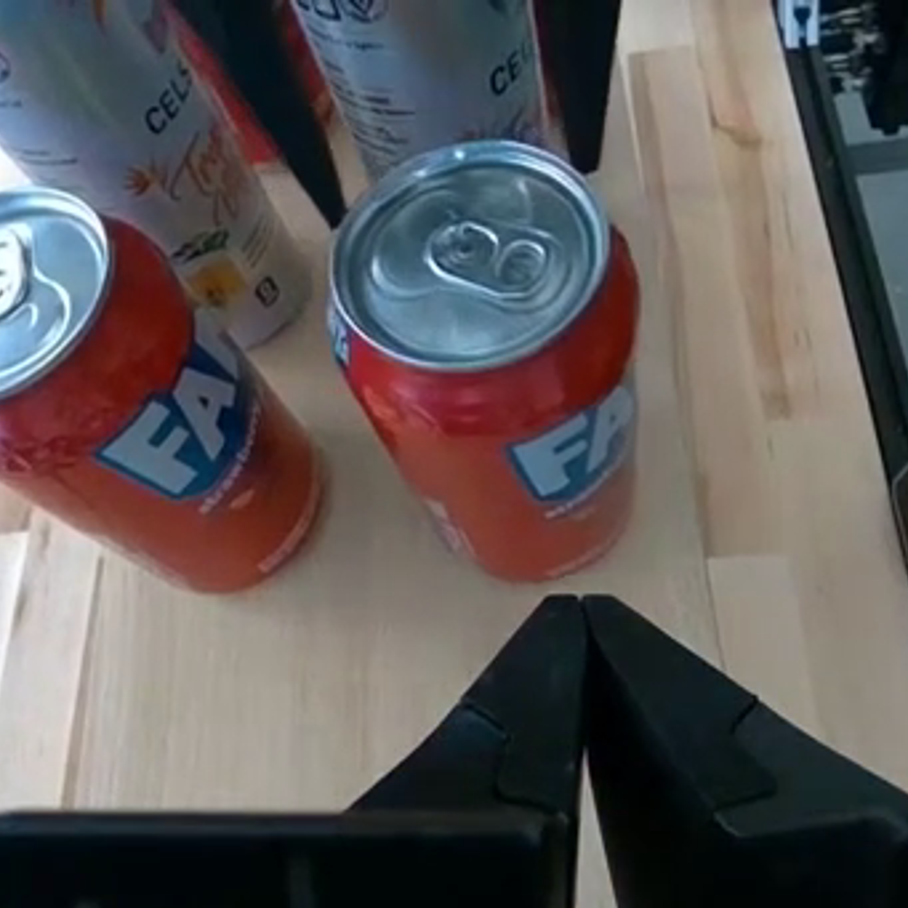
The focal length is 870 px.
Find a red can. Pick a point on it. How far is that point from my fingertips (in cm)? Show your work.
Where the fingertips would meet: pixel (586, 637), depth ≈ 11.0 cm
Red can: pixel (78, 387), depth ≈ 17.5 cm
Forward = object depth - fingertip depth = 17.5 - 11.0 = 6.5 cm
Right of the fingertips ≈ -9.8 cm
Down from the fingertips ≈ -3.9 cm
Straight-line distance = √(forward² + right² + down²) = √(6.5² + (-9.8)² + (-3.9)²) = 12.4 cm
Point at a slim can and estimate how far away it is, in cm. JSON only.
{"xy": [65, 70], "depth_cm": 20.2}
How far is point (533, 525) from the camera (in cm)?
21.5
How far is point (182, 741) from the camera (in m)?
0.26
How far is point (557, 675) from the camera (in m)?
0.08
